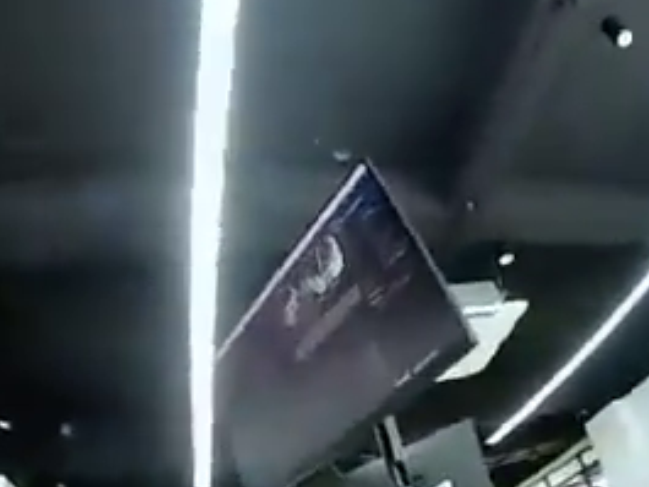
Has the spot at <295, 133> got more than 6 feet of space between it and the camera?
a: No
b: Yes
b

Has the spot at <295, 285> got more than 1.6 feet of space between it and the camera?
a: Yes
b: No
a

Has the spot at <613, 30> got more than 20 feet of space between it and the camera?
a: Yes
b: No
b

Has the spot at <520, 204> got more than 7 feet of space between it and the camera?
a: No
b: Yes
b

